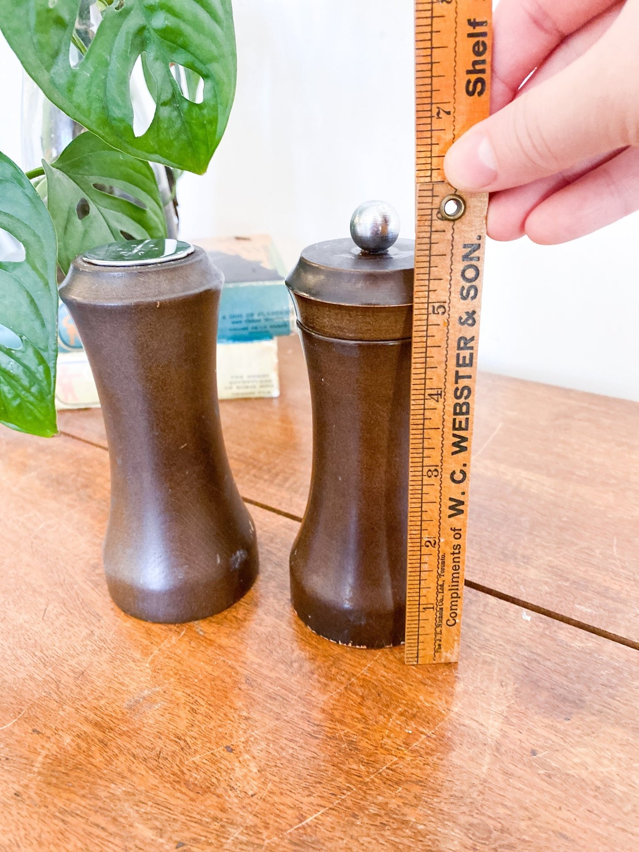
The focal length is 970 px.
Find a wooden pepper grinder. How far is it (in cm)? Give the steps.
Pixel: (354, 430)
Endpoints: (351, 641), (361, 205)
Apparent size = sqrt((361 - 351)^2 + (641 - 205)^2) = 436 px
True size: about 14.6 cm
Depth = focal length * true size / apparent size = 970 * 14.6 / 436 = 32.5 cm
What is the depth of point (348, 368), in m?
0.31
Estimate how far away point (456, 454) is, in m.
0.32
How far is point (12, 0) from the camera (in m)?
0.28
